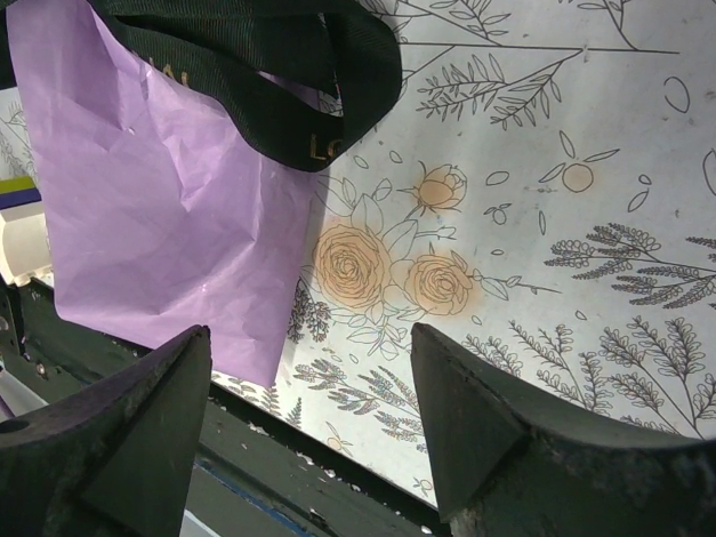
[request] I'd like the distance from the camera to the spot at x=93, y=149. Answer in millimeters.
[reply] 222 mm
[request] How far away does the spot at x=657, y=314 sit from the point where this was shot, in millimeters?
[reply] 170 mm
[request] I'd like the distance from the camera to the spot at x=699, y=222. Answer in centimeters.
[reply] 15.6 cm
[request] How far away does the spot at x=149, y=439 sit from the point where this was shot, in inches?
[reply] 3.5 in
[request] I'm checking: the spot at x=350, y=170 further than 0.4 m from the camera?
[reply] no
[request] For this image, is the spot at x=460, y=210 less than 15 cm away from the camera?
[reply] no
